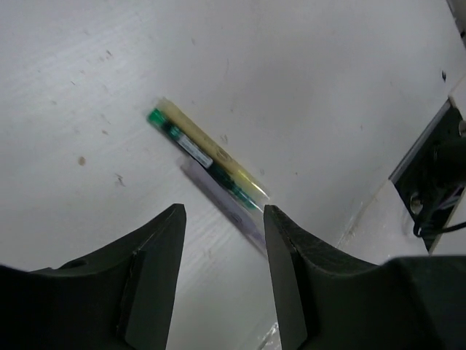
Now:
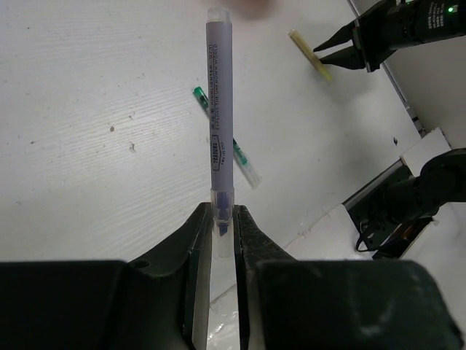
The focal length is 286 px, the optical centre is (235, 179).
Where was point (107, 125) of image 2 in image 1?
[72, 155]
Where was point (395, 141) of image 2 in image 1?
[444, 76]
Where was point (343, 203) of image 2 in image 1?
[389, 178]
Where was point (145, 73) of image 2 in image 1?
[111, 47]
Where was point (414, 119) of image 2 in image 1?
[462, 34]
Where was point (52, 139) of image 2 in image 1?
out of view
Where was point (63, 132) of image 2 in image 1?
[4, 188]
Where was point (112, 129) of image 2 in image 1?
[81, 160]
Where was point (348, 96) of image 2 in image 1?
[391, 22]
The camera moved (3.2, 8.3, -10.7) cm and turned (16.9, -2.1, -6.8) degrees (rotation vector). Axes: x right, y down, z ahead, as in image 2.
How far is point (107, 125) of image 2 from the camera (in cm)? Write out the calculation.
In image 1: (72, 155)
Lens distortion: small
With the camera's turn undone = (72, 155) rotated by (-16.9, 2.1, 6.8) degrees = (83, 221)
Parallax in y = 221 − 125 = 96 px
Pixels from centre = 221 − 179 = 42 px
Depth = (focal length × move down − pixels from centre × move ahead) ÷ parallax = (286 × 8.3 − 42 × (-10.7)) ÷ 96 = (2373.8 − (-449.4)) ÷ 96 = 2823.2 ÷ 96 = 29.4 cm
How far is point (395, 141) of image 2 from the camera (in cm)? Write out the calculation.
In image 1: (444, 76)
Lens distortion: small
With the camera's turn undone = (444, 76) rotated by (-16.9, 2.1, 6.8) degrees = (456, 188)
Parallax in x = 456 − 395 = 61 px
Pixels from centre = 456 − 235 = 221 px
Depth = (focal length × move right − pixels from centre × move ahead) ÷ parallax = (286 × 3.2 − 221 × (-10.7)) ÷ 61 = (915.2 − (-2364.7)) ÷ 61 = 3279.9 ÷ 61 = 53.8 cm
